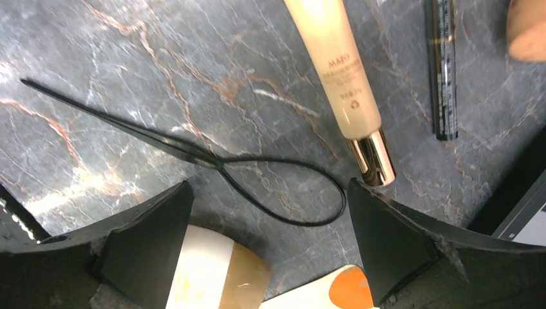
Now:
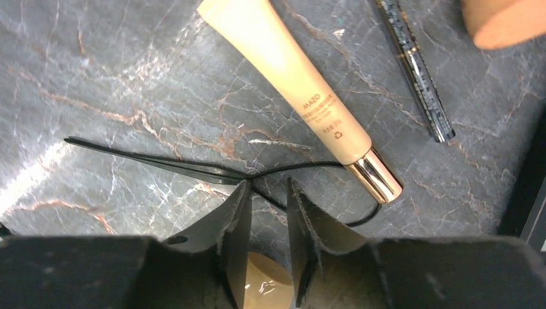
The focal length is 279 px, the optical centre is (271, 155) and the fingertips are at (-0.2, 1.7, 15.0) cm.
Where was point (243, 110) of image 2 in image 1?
[257, 54]
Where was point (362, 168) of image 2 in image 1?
[364, 147]
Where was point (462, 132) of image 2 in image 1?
[462, 137]
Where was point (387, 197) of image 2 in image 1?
[378, 183]
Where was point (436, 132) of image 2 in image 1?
[442, 129]
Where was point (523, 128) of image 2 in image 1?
[514, 147]
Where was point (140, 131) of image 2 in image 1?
[135, 46]
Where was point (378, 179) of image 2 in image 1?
[375, 163]
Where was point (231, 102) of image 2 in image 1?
[247, 41]
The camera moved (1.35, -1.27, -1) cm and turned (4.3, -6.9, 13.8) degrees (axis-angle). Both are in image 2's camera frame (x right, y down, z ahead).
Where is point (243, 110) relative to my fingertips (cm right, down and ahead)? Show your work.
In image 1: (257, 54)
Lens distortion: small
Without the rotation = (257, 54) rotated by (-4.3, 6.9, -13.8) degrees = (270, 79)
Shift in y = 79 - 110 = -31 px
Pixels from centre = 79 - 155 = -76 px
Depth = (focal length × move down - pixels from centre × move ahead) / shift = (279 × (-1.27) - (-76) × (-1)) / (-31) = (-354.33 - 76) / (-31) = -430.33 / (-31) = 13.9 cm
Right of the camera = (x - centre x) × depth / focal length = (243 - 271) × 13.9 / 279 = -1.4 cm
Down from the camera = (y - centre y) × depth / focal length = (110 - 155) × 13.9 / 279 = -2.2 cm
Offset = (right, down, depth) - fingertips = (-1.4, -2.2, 13.9) - (-0.2, 1.7, 15.0) = (-1.2, -3.9, -1.1) cm
Between the fingers? no
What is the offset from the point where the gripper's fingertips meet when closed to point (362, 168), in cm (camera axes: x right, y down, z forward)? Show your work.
In image 1: (364, 147)
Lens distortion: small
Without the rotation = (364, 147) rotated by (-4.3, 6.9, -13.8) degrees = (400, 141)
Shift in x = 400 - 362 = 38 px
Pixels from centre = 400 - 271 = 129 px
Depth = (focal length × move right - pixels from centre × move ahead) / shift = (279 × 1.35 - 129 × (-1)) / 38 = (376.65 - (-129)) / 38 = 505.65 / 38 = 13.3 cm
Right of the camera = (x - centre x) × depth / focal length = (362 - 271) × 13.3 / 279 = 4.3 cm
Down from the camera = (y - centre y) × depth / focal length = (168 - 155) × 13.3 / 279 = 0.6 cm
Offset = (right, down, depth) - fingertips = (4.3, 0.6, 13.3) - (-0.2, 1.7, 15.0) = (4.5, -1.1, -1.7) cm
Between the fingers? no
